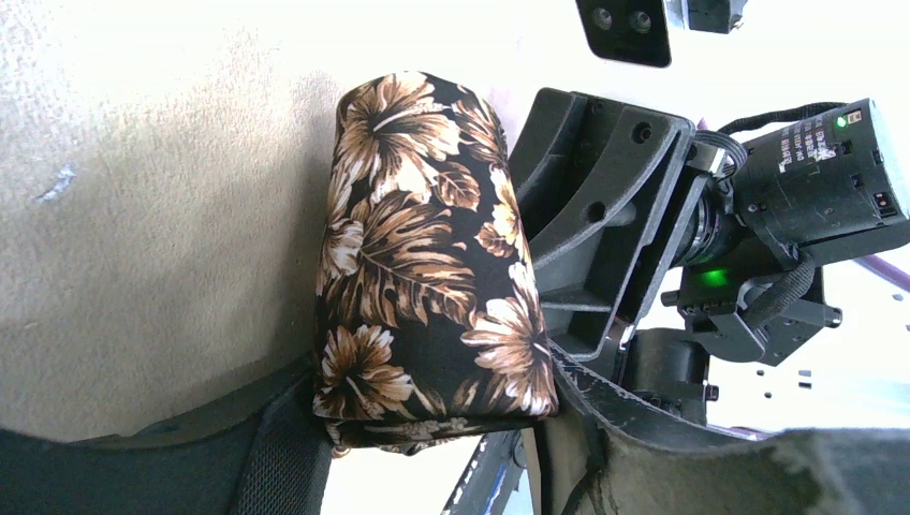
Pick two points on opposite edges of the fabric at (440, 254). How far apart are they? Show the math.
True span ≈ 4.7 cm
Endpoints: (317, 281), (524, 237)
Apparent span = sqrt((524 - 317)^2 + (281 - 237)^2) = 212 px
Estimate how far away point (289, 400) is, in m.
0.09
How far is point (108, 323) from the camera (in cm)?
8.4
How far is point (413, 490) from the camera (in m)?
0.23
